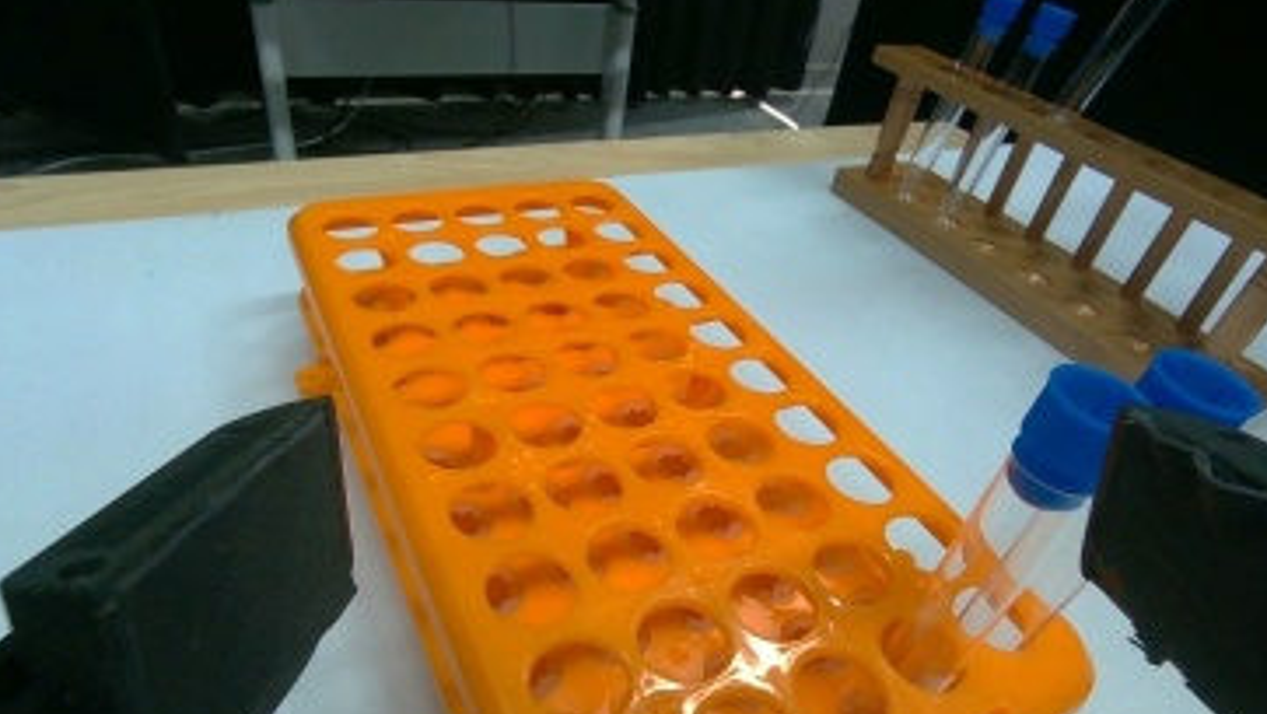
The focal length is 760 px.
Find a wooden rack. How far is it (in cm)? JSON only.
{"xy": [1083, 309], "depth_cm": 36.5}
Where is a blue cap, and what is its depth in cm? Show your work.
Pixel: (1188, 383)
Opposite edges: (1149, 370), (1263, 404)
Apparent span = √((1263 − 1149)² + (404 − 370)²) = 119 px
Actual span ≈ 1.7 cm
Depth = focal length × actual span ÷ apparent span = 760 × 1.7 ÷ 119 = 10.9 cm
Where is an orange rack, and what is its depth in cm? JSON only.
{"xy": [645, 509], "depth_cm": 17.4}
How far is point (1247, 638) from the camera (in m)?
0.07
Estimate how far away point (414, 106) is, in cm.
209.5
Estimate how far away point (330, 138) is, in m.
1.86
